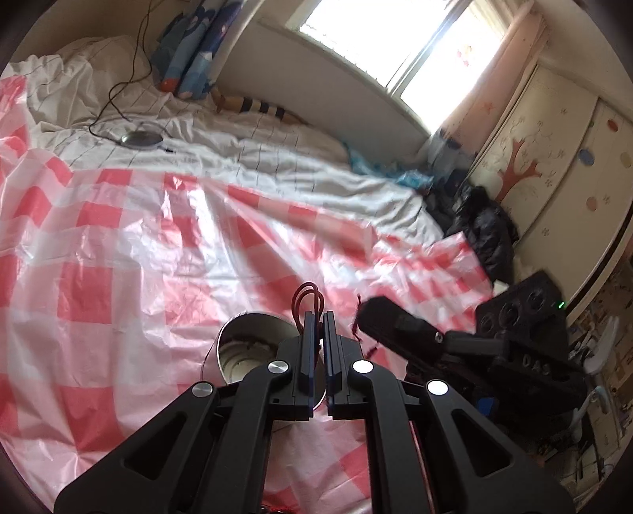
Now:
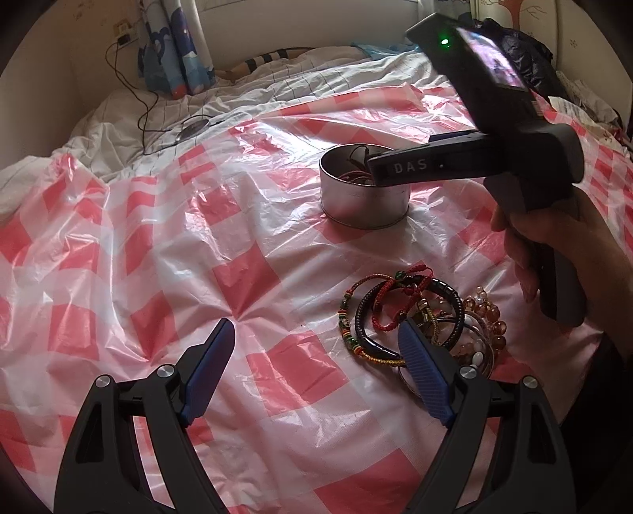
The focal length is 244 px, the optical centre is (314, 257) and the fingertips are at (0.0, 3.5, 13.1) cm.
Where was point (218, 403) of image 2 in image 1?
out of view
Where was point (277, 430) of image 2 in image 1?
out of view
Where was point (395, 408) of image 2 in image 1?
out of view
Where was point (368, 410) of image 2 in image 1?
out of view
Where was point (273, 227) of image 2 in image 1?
[137, 381]
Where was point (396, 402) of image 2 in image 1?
out of view
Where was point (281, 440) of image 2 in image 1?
out of view
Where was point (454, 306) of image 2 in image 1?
out of view
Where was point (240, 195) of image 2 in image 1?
[118, 298]
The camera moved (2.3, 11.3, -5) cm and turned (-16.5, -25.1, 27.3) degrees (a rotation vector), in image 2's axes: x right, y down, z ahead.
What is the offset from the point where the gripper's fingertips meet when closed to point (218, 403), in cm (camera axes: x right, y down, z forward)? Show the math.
In image 1: out of view, so can't triangulate
Estimated depth ≈ 13.5 cm
Right of the camera ≈ -6.5 cm
Down from the camera ≈ 10.0 cm
Offset = (right, down, depth) − fingertips = (-6.5, 10.0, 13.5) − (0.0, 3.5, 13.1) = (-6.5, 6.5, 0.4) cm
Between the fingers? no
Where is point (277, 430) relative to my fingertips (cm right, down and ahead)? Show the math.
In image 1: out of view, so can't triangulate
Estimated depth ≈ 11.6 cm
Right of the camera ≈ -2.2 cm
Down from the camera ≈ 10.2 cm
Offset = (right, down, depth) − fingertips = (-2.2, 10.2, 11.6) − (0.0, 3.5, 13.1) = (-2.2, 6.7, -1.5) cm
Between the fingers? no
